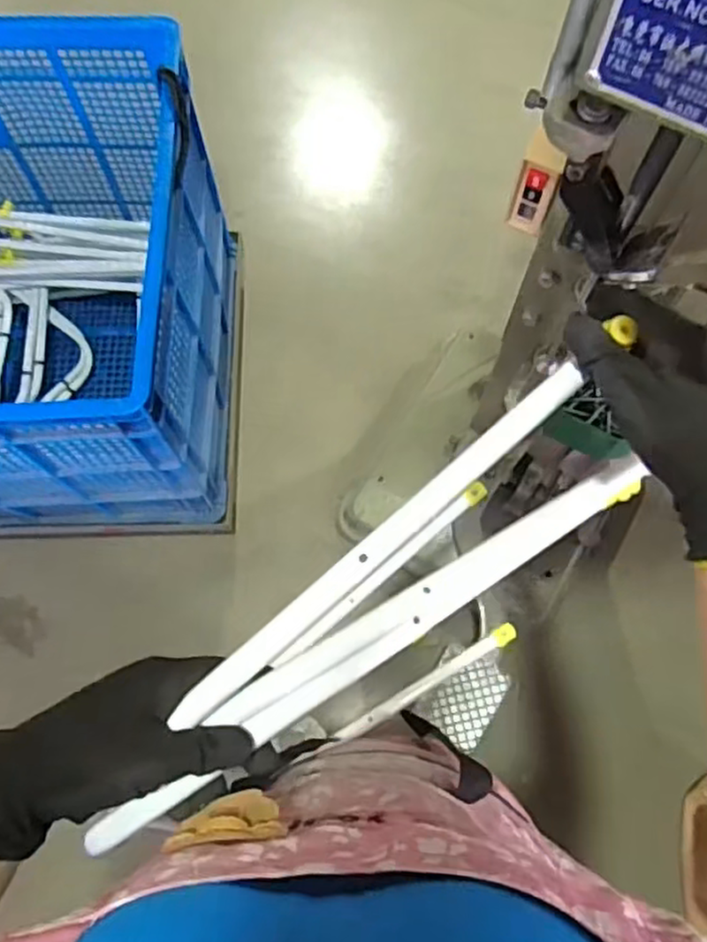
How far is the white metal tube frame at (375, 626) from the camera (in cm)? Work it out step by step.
Opposite edges: (87, 849), (577, 370)
Real size ≈ 41.7 cm
Apparent size = √((577 - 87)² + (849 - 370)²) = 685 px
Focal length ≈ 690 px
Depth = focal length · real size / apparent size = 690 · 41.7 / 685 = 42.0 cm
